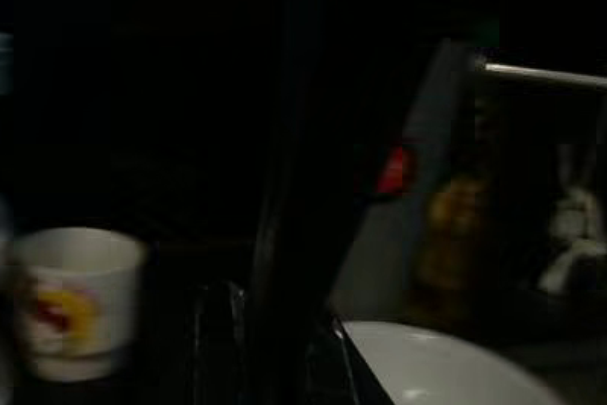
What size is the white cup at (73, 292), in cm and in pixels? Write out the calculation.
Actual span ≈ 10.6 cm
Opposite edges: (63, 379), (82, 227)
Span in the image = √((82 - 63)² + (379 - 227)²) = 153 px
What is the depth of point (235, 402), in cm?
7.2
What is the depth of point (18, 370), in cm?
41.4
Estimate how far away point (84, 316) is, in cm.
39.6
